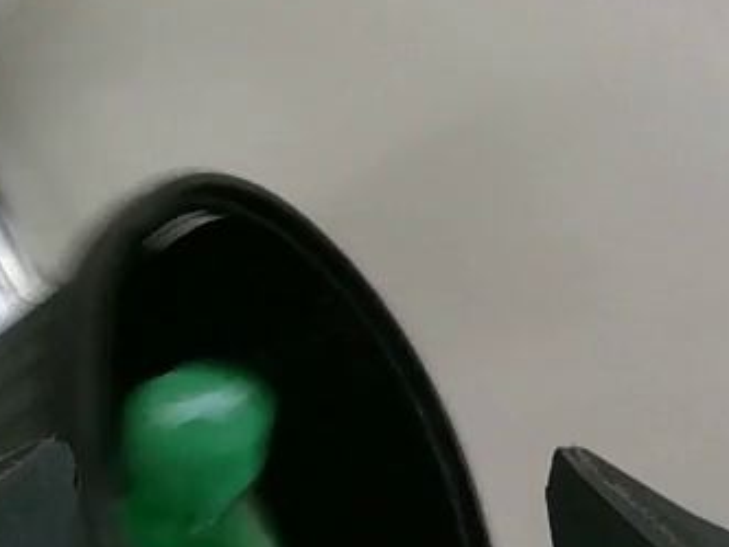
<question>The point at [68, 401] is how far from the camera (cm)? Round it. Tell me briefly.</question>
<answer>21 centimetres from the camera.</answer>
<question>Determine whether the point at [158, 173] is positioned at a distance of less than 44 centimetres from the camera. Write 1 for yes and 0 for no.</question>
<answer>0</answer>
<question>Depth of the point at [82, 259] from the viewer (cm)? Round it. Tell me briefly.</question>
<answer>23 centimetres or so.</answer>
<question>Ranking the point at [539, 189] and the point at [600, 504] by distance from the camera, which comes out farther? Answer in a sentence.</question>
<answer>The point at [539, 189] is further away.</answer>
